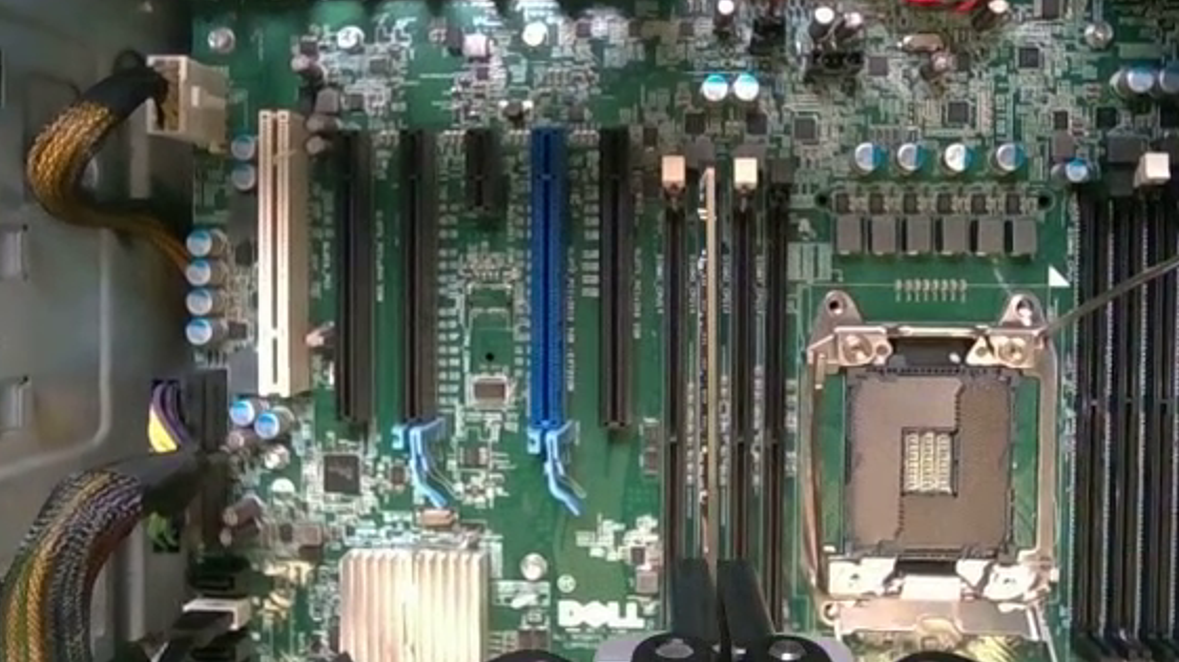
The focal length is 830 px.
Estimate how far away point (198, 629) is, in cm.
24.9
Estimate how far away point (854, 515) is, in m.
0.252
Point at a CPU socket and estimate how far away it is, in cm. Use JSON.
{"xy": [934, 467], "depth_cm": 25.2}
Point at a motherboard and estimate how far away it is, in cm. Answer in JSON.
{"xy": [610, 38], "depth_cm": 25.6}
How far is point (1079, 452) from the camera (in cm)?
24.9
